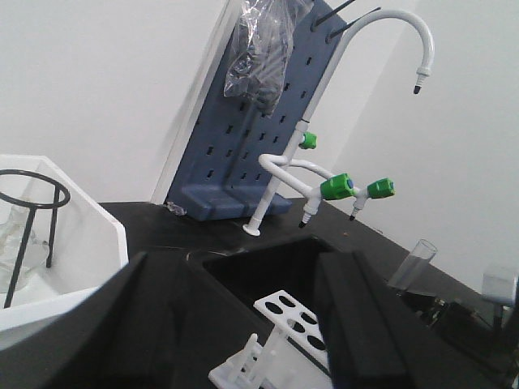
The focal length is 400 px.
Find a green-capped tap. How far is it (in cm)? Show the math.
Position in the image: (337, 188)
Opposite edges: (321, 193), (352, 183)
Apparent span = √((352 − 321)² + (193 − 183)²) = 33 px
Real span ≈ 5.4 cm
Depth = focal length × real span ÷ apparent span = 400 × 5.4 ÷ 33 = 65.5 cm
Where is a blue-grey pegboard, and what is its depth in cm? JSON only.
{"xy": [220, 181], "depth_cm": 95.5}
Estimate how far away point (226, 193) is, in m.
0.950
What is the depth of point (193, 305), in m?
0.578
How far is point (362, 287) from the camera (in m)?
0.102
